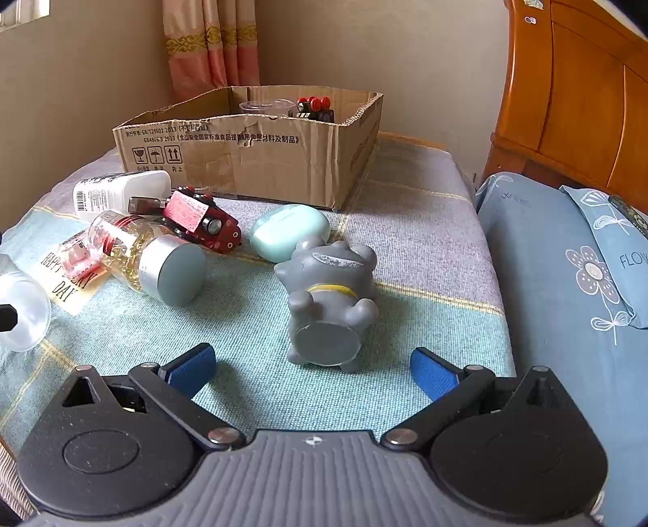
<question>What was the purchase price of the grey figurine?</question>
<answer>The price of the figurine cannot be determined from the photo.</answer>
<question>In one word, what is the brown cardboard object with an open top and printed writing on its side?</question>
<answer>Box</answer>
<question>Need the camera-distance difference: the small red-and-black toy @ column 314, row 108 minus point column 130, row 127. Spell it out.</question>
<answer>eleven centimetres</answer>
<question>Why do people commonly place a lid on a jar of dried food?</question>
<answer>A lid helps to keep out moisture and insects so that the food stays fresh.</answer>
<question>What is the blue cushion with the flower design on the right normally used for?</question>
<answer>Resting one's head</answer>
